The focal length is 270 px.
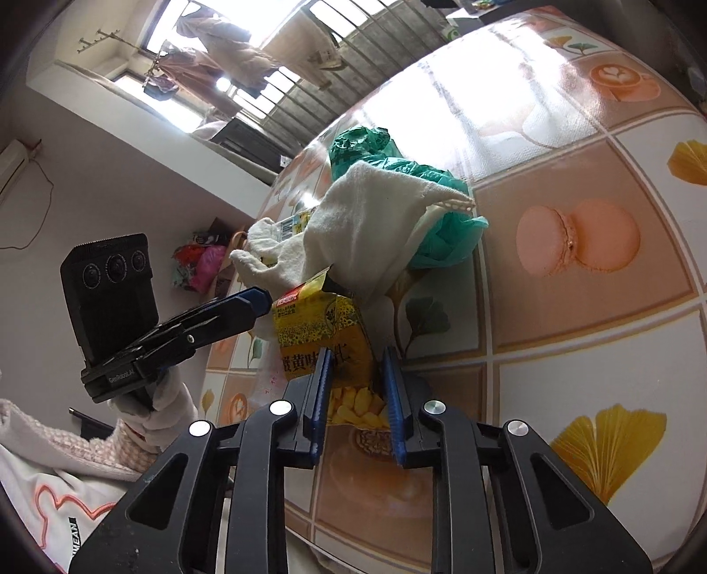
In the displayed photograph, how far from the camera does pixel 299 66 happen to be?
155.1 cm

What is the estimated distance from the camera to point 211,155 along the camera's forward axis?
1.25 meters

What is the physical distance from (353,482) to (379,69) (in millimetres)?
2498

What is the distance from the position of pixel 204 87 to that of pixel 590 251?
222.1cm

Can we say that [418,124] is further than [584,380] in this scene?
Yes

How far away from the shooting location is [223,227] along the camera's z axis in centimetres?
137.0

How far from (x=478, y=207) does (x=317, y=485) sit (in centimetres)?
24.2

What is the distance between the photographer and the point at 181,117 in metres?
1.77

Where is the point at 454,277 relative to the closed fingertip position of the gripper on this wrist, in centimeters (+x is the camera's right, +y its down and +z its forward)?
(5.9, -4.4, 3.8)

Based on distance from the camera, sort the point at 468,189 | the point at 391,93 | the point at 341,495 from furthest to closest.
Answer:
the point at 391,93 > the point at 468,189 > the point at 341,495

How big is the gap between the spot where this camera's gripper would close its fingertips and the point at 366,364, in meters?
0.01

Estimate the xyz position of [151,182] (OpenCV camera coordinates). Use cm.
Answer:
(-113.1, -57.9, 106.4)

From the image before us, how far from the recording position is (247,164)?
4.644ft

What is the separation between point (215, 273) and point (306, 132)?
1.76m

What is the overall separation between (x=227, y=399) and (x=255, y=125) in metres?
2.64

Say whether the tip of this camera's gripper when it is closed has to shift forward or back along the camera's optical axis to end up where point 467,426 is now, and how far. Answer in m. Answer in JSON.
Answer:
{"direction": "back", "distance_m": 0.060}

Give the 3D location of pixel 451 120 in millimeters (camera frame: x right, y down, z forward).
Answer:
(99, -182, 240)

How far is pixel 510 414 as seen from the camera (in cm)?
10.8

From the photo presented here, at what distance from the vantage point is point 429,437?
71 mm

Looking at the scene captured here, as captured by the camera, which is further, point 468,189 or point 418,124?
point 418,124

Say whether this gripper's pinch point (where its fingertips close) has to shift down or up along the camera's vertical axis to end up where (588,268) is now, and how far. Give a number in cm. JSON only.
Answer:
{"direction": "up", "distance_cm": 4.7}

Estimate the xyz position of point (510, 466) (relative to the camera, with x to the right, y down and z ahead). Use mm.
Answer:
(42, 50, 56)

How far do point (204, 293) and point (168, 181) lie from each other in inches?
25.91

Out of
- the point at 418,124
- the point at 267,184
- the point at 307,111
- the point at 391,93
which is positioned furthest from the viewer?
the point at 307,111

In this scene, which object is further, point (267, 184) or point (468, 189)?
point (267, 184)

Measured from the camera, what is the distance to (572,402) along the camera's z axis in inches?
3.48

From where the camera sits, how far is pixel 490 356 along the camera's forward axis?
130mm
